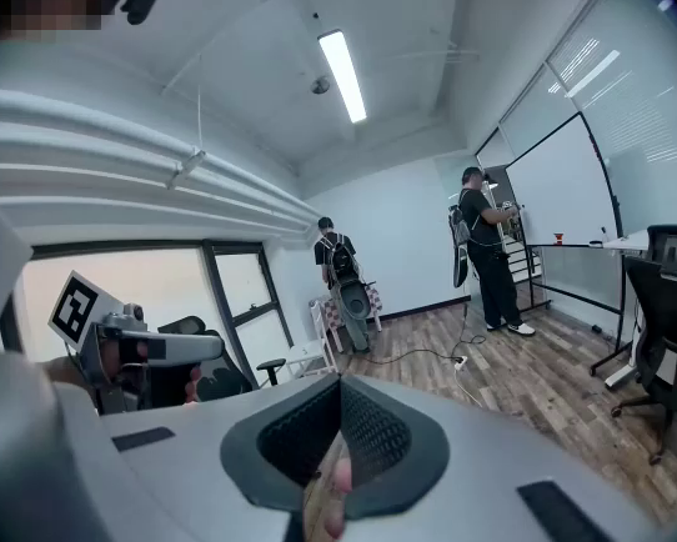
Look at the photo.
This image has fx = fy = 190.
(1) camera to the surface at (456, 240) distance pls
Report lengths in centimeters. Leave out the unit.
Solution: 168.1
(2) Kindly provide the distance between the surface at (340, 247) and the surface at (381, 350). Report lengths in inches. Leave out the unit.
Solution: 52.7
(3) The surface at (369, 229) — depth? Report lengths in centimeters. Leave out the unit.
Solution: 307.2
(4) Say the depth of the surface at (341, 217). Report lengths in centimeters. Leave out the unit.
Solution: 319.0
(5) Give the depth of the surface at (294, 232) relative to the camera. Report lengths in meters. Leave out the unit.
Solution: 3.059
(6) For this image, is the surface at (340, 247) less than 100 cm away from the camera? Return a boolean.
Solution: False
